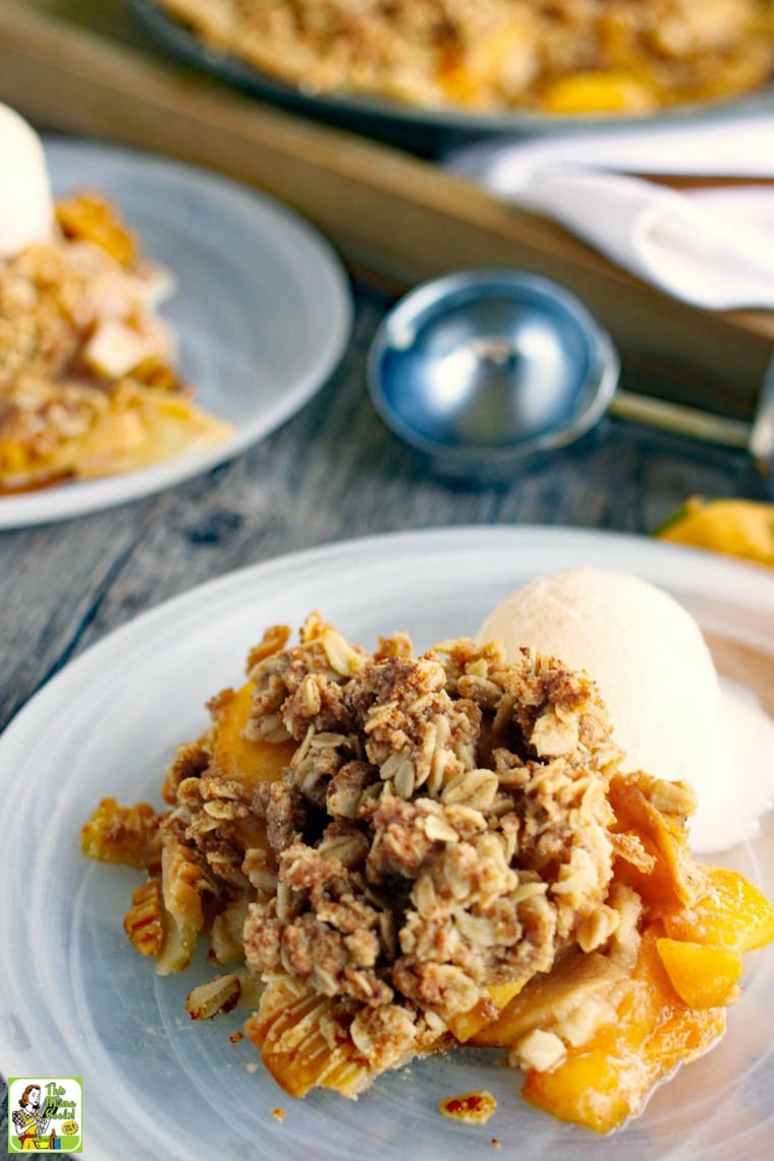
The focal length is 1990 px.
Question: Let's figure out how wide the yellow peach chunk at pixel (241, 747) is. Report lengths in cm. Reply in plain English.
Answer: Just about 1.8 cm.

